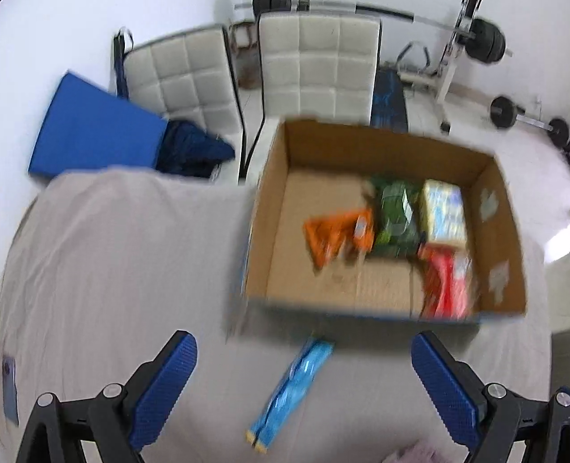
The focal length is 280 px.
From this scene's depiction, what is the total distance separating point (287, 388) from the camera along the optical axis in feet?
0.967

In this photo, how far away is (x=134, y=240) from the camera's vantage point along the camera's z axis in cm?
42.5

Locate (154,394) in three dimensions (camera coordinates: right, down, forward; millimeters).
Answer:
(-42, 50, 68)

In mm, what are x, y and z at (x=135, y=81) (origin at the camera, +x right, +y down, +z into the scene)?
(-523, -530, 751)

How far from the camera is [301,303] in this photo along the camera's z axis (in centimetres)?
35.4

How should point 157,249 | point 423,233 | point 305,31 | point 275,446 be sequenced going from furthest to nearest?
point 305,31
point 157,249
point 423,233
point 275,446

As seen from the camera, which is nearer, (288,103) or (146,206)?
(146,206)

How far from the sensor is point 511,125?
1432mm

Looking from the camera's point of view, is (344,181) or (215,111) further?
(215,111)

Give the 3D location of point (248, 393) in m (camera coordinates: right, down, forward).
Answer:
(-0.050, 0.208, 0.309)

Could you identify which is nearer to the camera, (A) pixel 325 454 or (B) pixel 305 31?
(A) pixel 325 454

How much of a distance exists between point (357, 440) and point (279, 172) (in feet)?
1.267

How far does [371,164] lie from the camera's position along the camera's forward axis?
0.416 meters

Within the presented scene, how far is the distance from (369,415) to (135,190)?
542 millimetres

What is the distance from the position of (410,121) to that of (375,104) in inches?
14.47

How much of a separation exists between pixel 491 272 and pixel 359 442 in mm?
302

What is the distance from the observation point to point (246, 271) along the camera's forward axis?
0.896 feet

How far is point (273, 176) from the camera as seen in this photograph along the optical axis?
36.3 centimetres

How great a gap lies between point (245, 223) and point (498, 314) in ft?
1.308

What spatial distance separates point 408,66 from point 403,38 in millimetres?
240

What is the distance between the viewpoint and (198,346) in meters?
0.342

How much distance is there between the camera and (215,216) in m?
0.437

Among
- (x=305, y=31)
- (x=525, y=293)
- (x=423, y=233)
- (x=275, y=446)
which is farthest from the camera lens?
(x=305, y=31)
